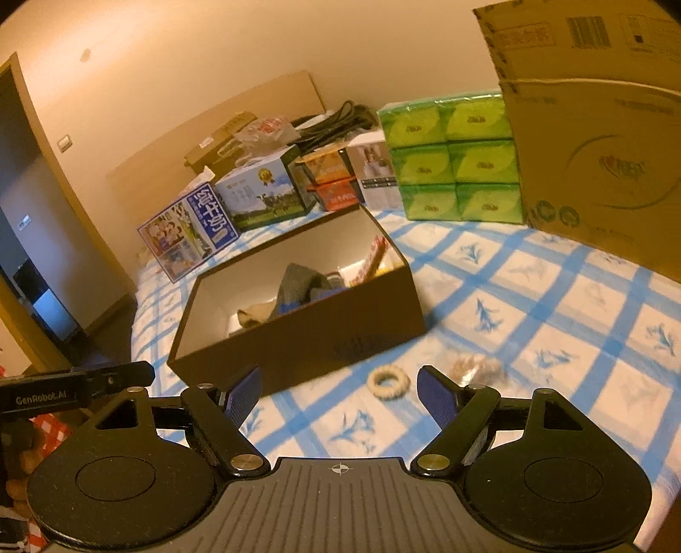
> I'm trying to tell which is farther from the camera, the surface at (298, 52) or the surface at (445, 187).
The surface at (298, 52)
> Find the depth of the surface at (167, 100).
131.5 centimetres
> The surface at (445, 109) is it farther from camera than the surface at (525, 372)?
Yes
> Depth reading at the surface at (465, 246)?
52.7 centimetres
